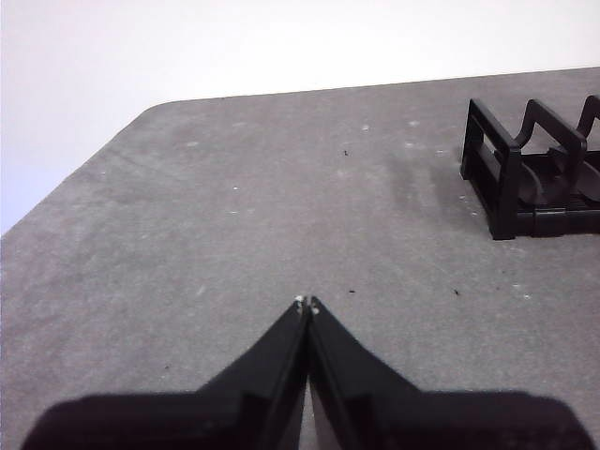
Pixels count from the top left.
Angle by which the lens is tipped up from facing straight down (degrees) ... 57
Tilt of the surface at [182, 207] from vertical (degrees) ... 90
